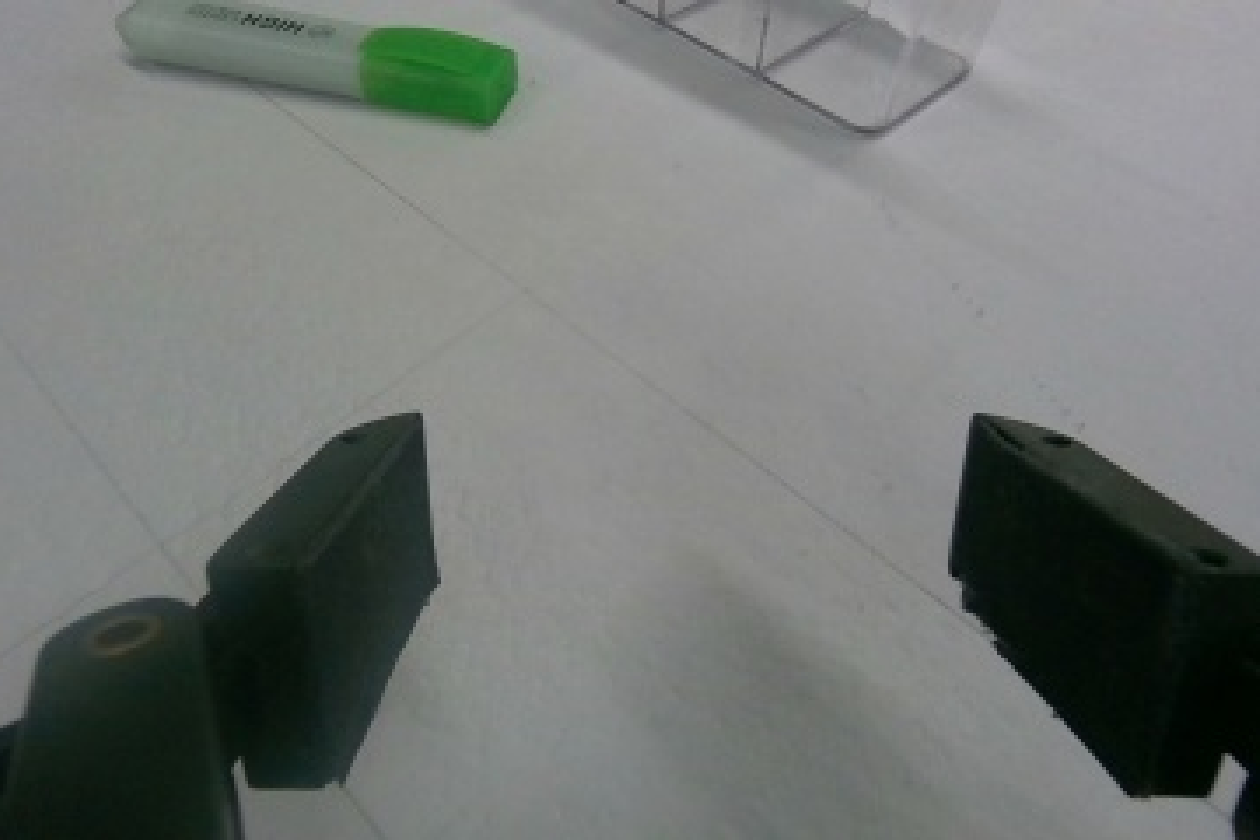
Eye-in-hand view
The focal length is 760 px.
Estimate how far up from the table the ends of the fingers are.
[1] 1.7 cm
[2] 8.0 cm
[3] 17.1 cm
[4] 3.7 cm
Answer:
[4] 3.7 cm
